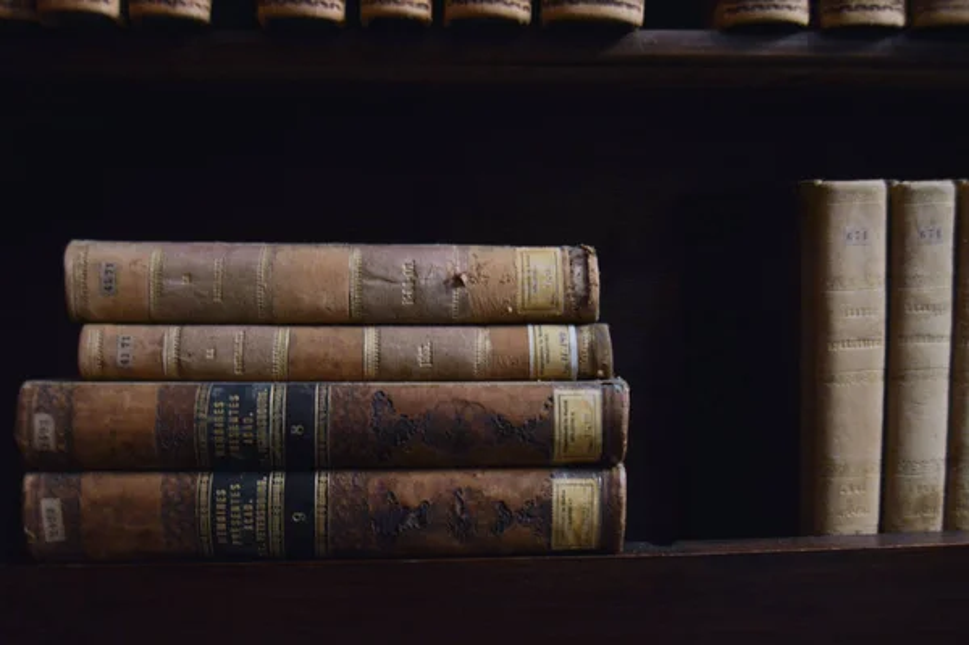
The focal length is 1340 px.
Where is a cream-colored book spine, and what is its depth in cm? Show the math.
Location: (845, 351)
Edges: (842, 532), (845, 183)
Apparent size = sqrt((845 - 842)^2 + (532 - 183)^2) = 349 px
Real size ≈ 17.4 cm
Depth = focal length * real size / apparent size = 1340 * 17.4 / 349 = 66.8 cm
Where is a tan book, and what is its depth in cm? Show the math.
Location: (344, 353)
Edges: (78, 353), (611, 353)
Apparent size = 611 - 78 = 533 px
Real size ≈ 25.7 cm
Depth = focal length * real size / apparent size = 1340 * 25.7 / 533 = 64.6 cm
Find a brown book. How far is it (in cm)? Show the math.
Location: (322, 422)
Edges: (16, 427), (627, 422)
Apparent size = sqrt((627 - 16)^2 + (427 - 422)^2) = 611 px
Real size ≈ 28.9 cm
Depth = focal length * real size / apparent size = 1340 * 28.9 / 611 = 63.4 cm
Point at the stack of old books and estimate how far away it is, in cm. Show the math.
Location: (327, 406)
Edges: (21, 411), (627, 396)
Apparent size = sqrt((627 - 21)^2 + (411 - 396)^2) = 606 px
Real size ≈ 28.9 cm
Depth = focal length * real size / apparent size = 1340 * 28.9 / 606 = 63.9 cm
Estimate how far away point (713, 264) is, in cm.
75.4
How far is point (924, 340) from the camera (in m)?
0.670
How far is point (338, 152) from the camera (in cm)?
78.5
